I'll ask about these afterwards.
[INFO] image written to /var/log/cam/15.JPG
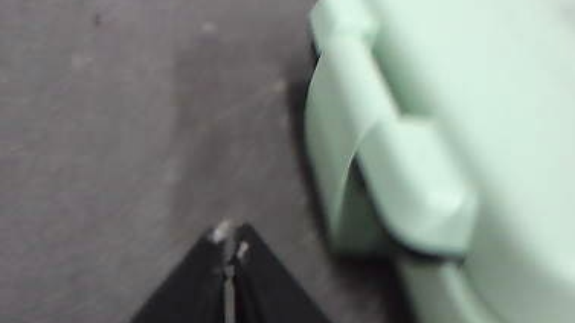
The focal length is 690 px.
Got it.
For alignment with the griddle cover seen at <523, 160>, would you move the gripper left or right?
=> Right.
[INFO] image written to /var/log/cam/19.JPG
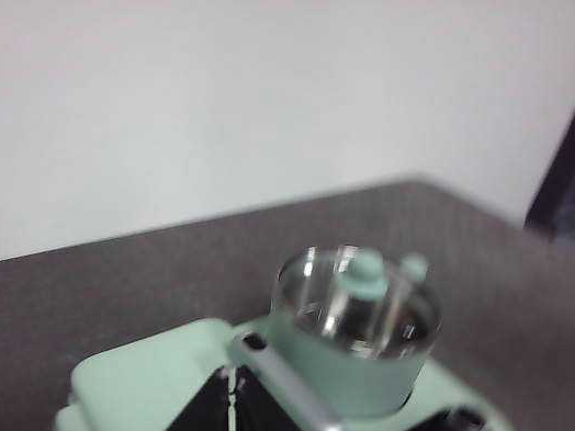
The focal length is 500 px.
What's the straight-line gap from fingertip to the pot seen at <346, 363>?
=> 0.315 m.
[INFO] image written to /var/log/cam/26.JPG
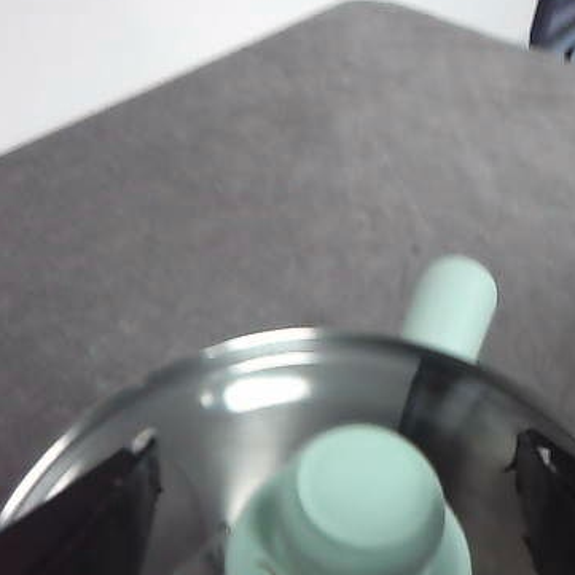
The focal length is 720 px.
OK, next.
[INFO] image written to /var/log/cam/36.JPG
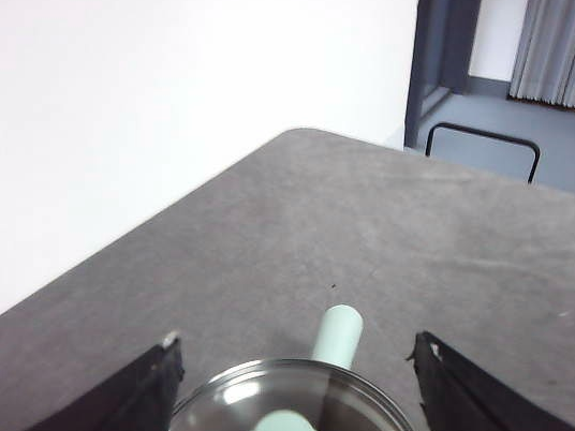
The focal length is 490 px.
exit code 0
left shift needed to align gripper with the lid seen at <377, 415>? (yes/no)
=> No.
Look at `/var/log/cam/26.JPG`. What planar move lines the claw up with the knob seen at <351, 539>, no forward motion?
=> 0.001 m to the right, 0.018 m down.
